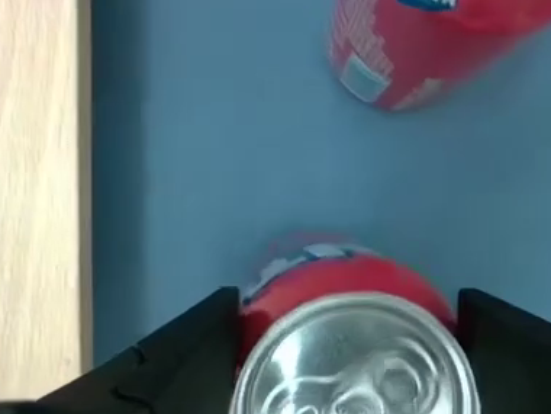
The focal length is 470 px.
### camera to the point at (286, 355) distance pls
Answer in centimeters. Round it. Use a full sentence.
The range from the camera to the point at (286, 355) is 9 cm.

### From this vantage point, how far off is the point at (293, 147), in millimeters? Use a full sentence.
Relative to the camera, the point at (293, 147) sits at a depth of 207 mm.

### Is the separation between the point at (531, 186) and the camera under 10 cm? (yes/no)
No.

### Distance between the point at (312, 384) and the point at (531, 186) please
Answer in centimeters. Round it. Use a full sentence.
The point at (531, 186) lies at a distance from the point at (312, 384) of about 17 cm.

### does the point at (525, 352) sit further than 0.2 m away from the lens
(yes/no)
No.

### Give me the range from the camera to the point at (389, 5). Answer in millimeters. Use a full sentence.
The camera is separated from the point at (389, 5) by 120 mm.

